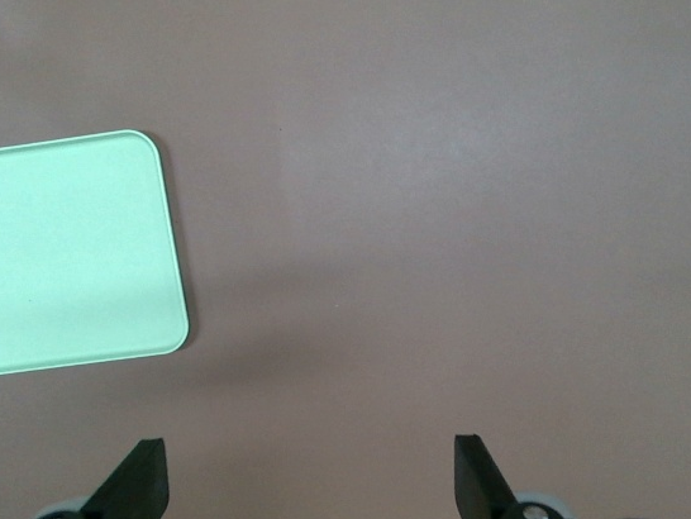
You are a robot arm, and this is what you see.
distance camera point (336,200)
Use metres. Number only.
0.571

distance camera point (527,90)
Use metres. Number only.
0.552

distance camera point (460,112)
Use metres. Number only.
0.556

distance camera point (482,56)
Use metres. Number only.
0.548

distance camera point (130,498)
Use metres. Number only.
0.123

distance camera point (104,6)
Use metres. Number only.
0.548

